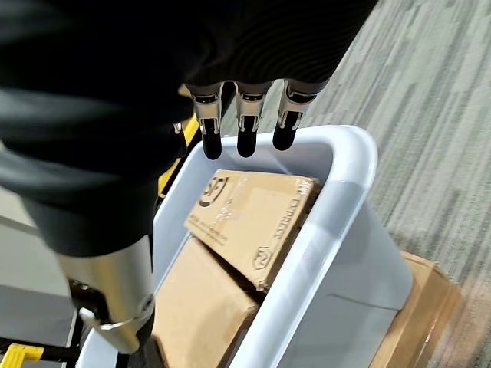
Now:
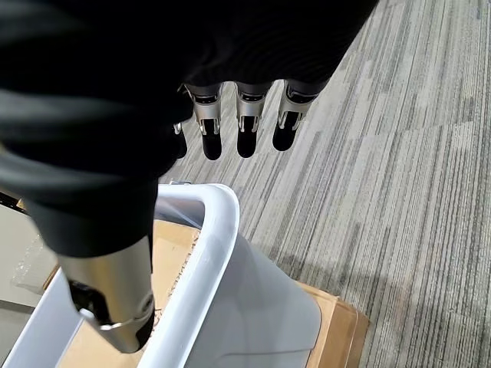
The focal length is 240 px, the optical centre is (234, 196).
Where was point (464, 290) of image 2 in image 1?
out of view
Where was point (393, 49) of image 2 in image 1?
out of view
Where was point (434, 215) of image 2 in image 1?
out of view
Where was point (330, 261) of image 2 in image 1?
[416, 230]
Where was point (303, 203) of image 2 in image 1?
[387, 167]
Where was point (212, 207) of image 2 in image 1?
[341, 148]
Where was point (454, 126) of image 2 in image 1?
out of view
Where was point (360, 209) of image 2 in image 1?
[463, 174]
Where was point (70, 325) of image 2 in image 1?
[165, 260]
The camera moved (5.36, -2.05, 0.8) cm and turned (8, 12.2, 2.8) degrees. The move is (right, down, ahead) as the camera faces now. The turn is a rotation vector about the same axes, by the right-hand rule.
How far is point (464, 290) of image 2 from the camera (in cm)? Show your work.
Same point in image 1: out of view, so can't triangulate
Depth: about 39.6 cm
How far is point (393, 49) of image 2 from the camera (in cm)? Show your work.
Same point in image 1: out of view, so can't triangulate
Depth: about 74.9 cm
